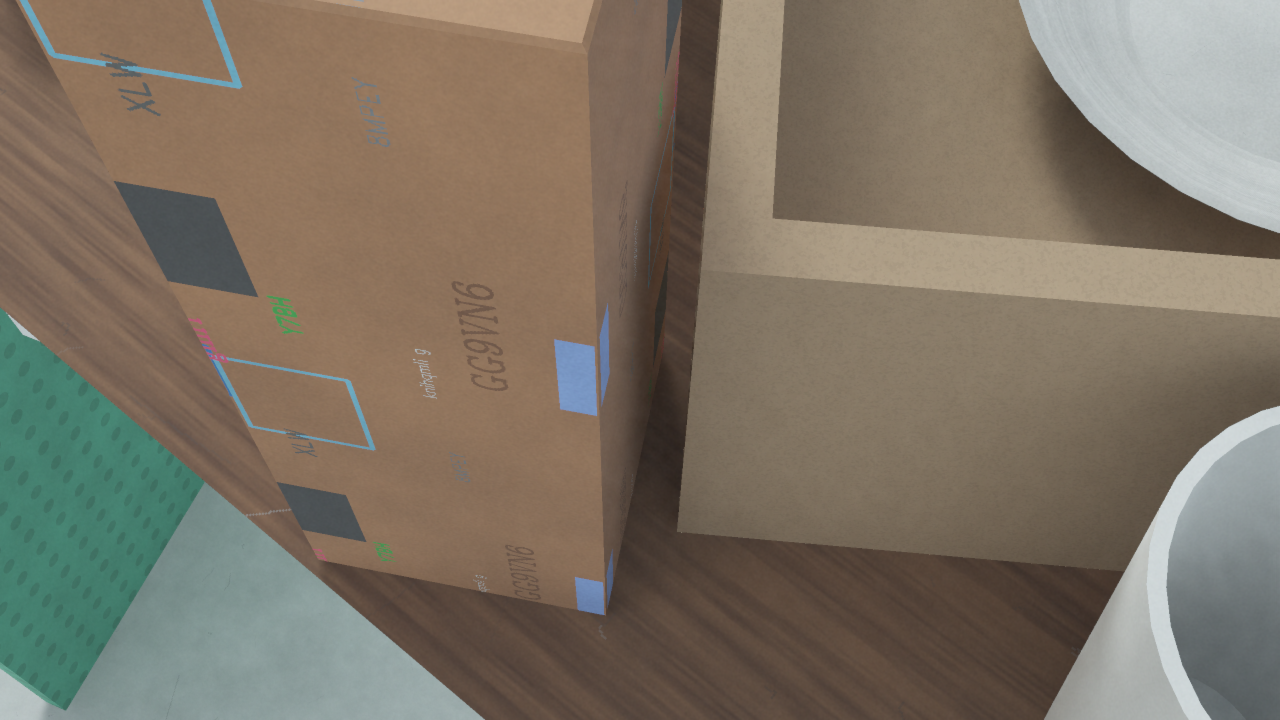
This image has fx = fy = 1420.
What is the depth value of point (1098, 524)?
Looks like 0.317 meters.
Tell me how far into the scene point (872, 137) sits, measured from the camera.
Roughly 0.397 meters.
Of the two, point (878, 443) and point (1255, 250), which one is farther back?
It's point (1255, 250).
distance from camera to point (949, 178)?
Somewhere near 0.390 meters.
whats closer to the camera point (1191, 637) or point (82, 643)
I'd say point (1191, 637).
